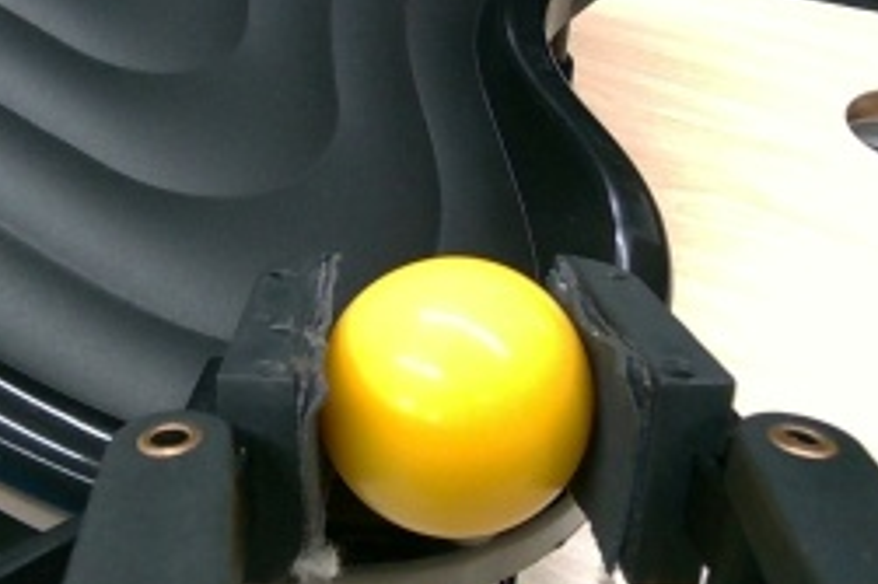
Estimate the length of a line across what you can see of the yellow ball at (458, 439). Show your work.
Physical span: about 3.1 cm
Edges: (458, 260), (458, 536)
Span in pixels = 536 - 260 = 276 px
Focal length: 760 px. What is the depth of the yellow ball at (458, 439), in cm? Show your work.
Depth = focal length * physical span / span in pixels = 760 * 3.1 / 276 = 8.5 cm
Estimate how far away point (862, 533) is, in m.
0.058
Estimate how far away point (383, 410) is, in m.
0.080
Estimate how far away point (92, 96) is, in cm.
13.7
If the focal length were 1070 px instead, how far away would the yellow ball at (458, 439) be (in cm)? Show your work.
Depth = focal length * physical span / span in pixels = 1070 * 3.1 / 276 = 12.0 cm
